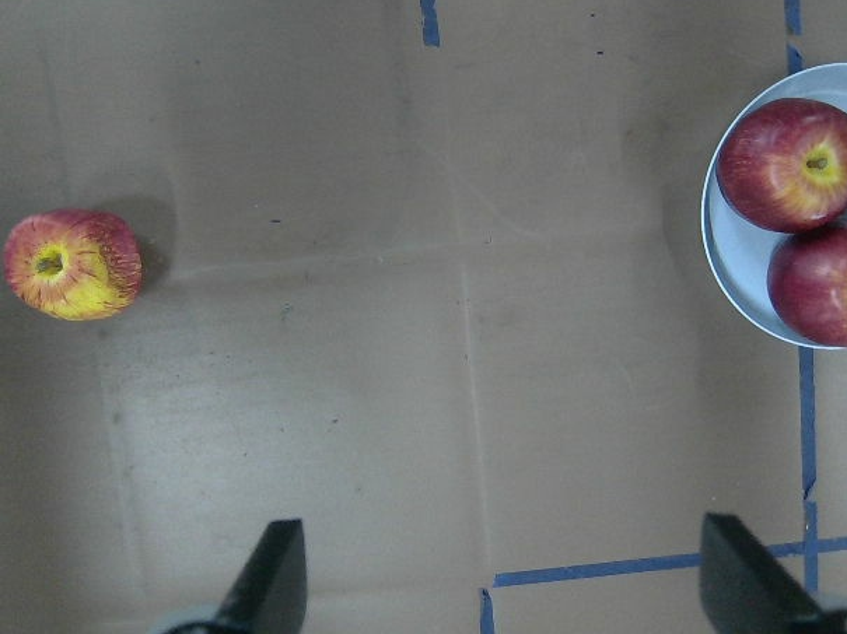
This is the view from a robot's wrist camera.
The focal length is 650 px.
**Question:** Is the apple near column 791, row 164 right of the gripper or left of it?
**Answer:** Right

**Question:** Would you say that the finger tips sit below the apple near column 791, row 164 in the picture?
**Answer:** Yes

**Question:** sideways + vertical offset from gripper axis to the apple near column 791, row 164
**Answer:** 17.7 cm to the right / 11.2 cm up

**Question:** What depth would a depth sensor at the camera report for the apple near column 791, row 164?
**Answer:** 36.4 cm

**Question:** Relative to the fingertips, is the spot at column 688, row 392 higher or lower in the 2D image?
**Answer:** Higher

